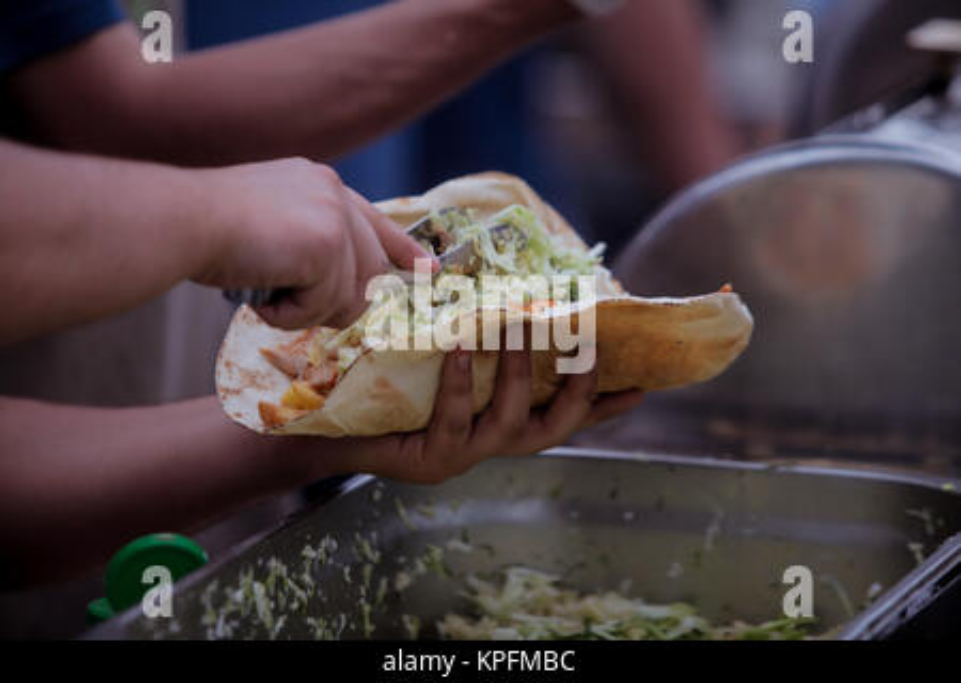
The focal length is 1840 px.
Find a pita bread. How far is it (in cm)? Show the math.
Location: (417, 374)
Edges: (216, 374), (746, 310)
Span in the image = √((746 - 216)² + (374 - 310)²) = 534 px
Real span ≈ 28.0 cm
Distance = focal length · real span / span in the image = 1840 · 28.0 / 534 = 96.5 cm
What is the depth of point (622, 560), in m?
1.096
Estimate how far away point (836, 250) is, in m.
1.297
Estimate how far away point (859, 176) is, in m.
1.284
